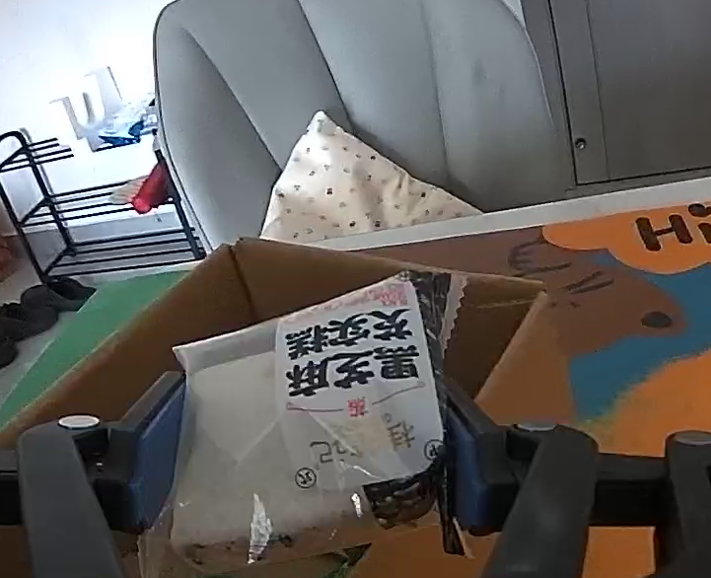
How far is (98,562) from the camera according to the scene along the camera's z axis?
0.06m

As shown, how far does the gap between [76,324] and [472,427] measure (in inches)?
18.82

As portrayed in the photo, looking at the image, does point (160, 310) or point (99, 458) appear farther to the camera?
point (160, 310)

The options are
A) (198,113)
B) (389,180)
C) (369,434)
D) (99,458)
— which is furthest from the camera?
(389,180)

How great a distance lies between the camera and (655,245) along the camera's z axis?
1.417 ft

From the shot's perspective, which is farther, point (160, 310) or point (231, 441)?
point (160, 310)

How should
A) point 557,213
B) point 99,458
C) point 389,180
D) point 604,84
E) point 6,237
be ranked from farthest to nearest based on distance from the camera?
1. point 6,237
2. point 604,84
3. point 389,180
4. point 557,213
5. point 99,458

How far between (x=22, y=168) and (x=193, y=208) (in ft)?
5.83

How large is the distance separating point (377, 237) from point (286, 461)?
0.42m

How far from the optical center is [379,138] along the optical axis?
911 mm

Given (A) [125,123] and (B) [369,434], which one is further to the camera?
(A) [125,123]

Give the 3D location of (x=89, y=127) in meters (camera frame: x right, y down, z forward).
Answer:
(-0.746, -0.445, 1.938)

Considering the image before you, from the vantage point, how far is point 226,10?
82.5 cm

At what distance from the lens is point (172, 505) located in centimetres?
12.5

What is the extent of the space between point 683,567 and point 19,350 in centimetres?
212.8

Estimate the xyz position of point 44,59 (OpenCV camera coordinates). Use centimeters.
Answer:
(-95.9, -69.8, 205.7)

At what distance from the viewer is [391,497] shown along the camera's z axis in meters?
0.12

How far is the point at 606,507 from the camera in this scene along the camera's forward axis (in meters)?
0.09

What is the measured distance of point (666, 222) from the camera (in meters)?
0.45

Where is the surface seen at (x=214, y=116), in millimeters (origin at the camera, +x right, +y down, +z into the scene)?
(-156, -190, 794)

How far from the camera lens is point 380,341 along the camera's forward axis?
133 mm

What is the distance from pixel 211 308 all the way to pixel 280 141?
548 mm

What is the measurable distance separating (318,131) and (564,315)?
0.50 m
